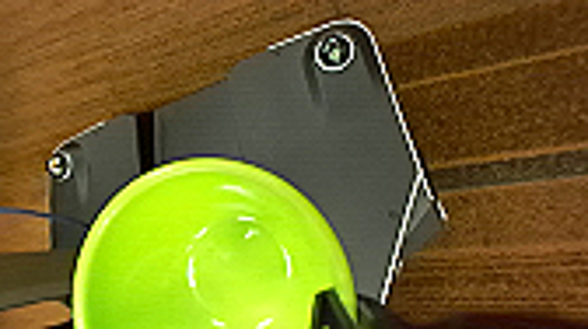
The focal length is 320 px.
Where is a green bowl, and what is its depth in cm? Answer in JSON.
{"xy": [215, 250], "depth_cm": 16.7}
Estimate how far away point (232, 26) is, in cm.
80.4
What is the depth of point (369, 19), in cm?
69.2
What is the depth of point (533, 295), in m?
0.57
